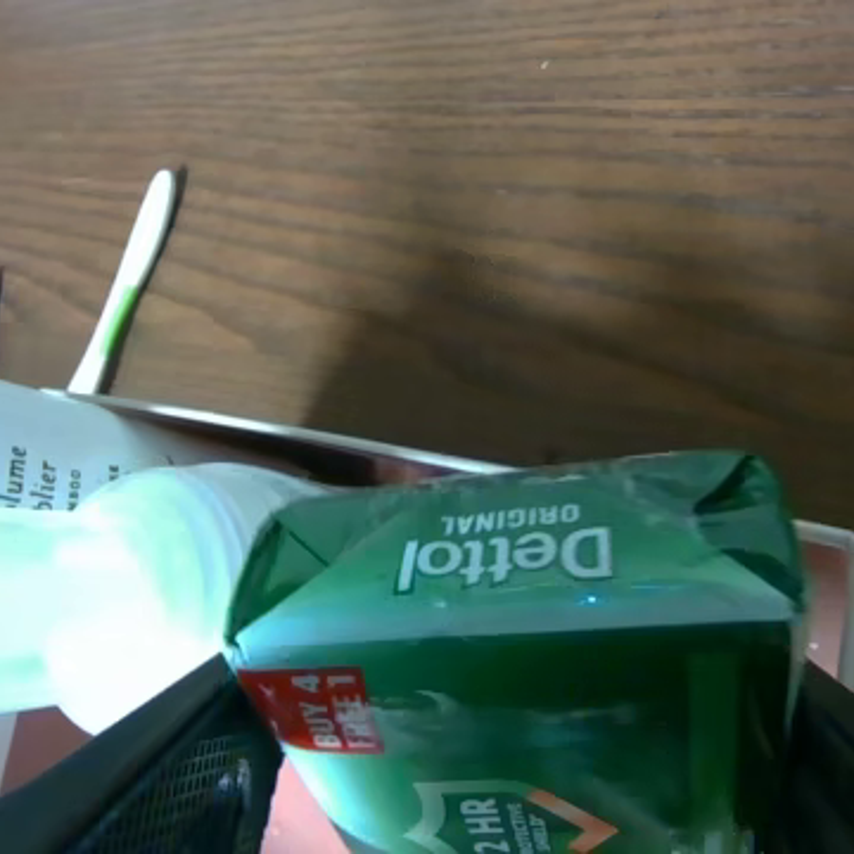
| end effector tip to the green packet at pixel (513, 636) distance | 29 mm |
